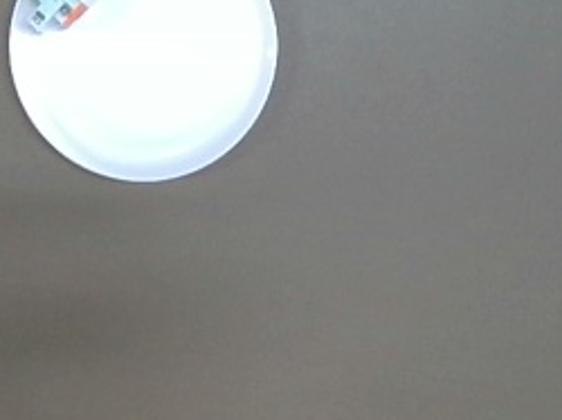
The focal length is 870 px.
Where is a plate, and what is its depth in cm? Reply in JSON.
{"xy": [153, 84], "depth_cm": 61.8}
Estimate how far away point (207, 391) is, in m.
0.65
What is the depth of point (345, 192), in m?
0.63
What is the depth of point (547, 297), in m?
0.65
